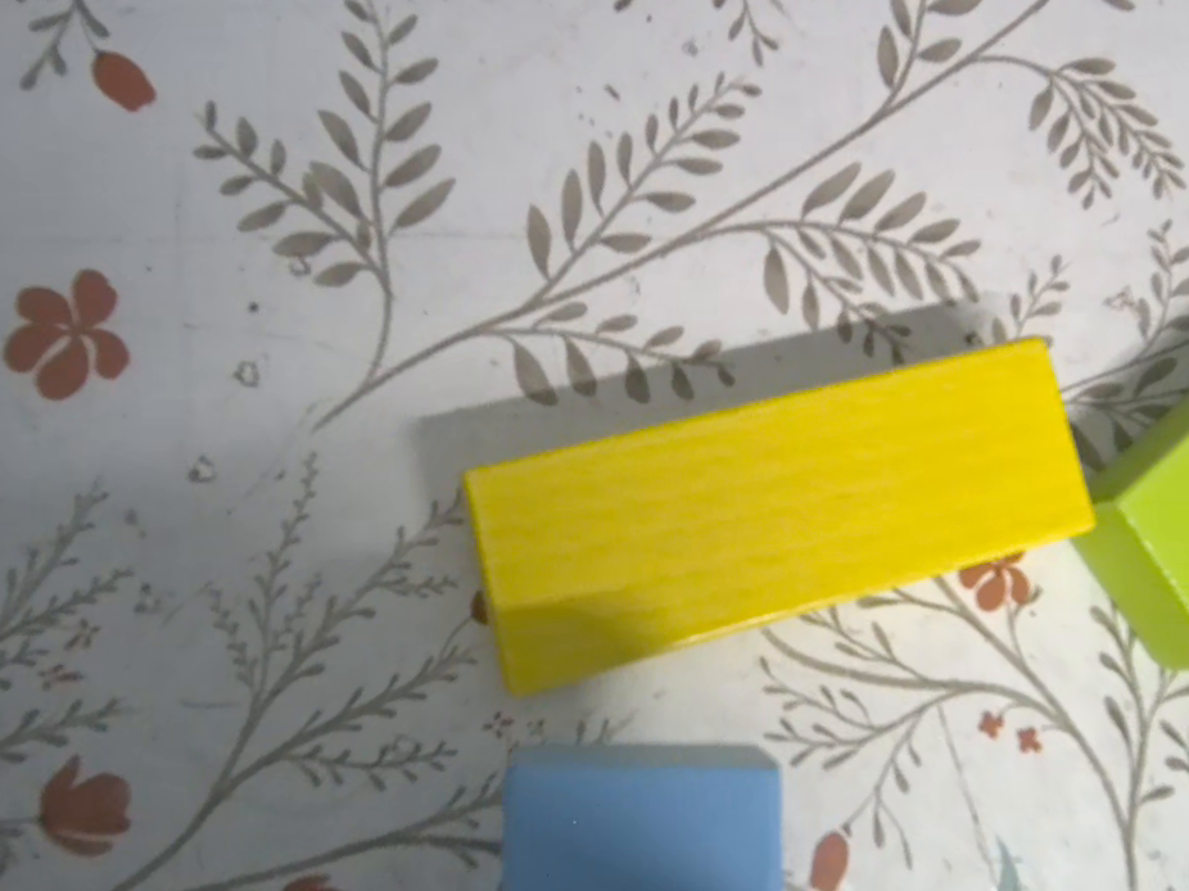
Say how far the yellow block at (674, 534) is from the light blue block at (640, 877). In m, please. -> 0.044 m.
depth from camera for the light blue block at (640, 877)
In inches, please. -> 3.5 in.
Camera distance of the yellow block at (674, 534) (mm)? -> 118 mm.
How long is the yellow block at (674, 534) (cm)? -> 8.8 cm.
